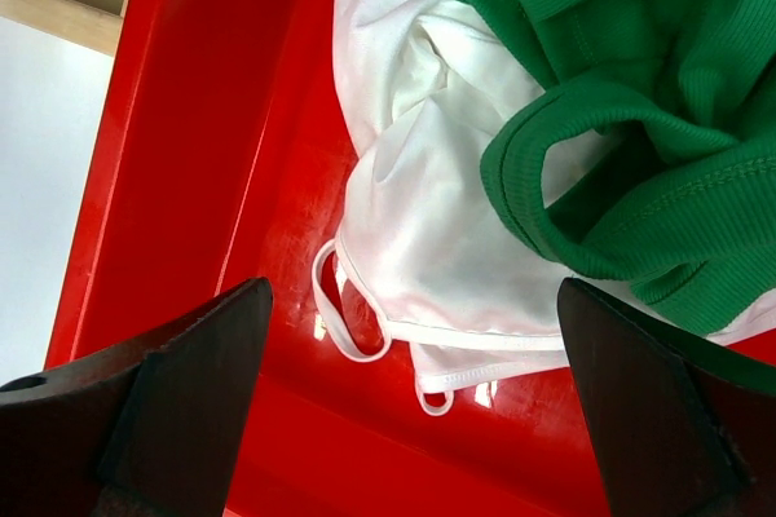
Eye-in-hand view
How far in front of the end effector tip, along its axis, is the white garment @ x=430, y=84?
Approx. 8.0 cm.
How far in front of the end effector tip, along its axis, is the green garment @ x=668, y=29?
Approx. 8.1 cm.
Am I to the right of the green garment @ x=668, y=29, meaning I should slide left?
No.
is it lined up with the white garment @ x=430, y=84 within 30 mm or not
Yes.
